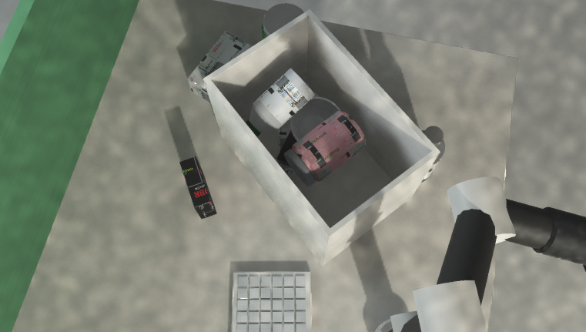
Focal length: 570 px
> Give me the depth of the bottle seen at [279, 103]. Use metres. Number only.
0.877
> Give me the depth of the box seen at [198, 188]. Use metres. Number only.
0.941
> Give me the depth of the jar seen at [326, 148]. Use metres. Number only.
0.847
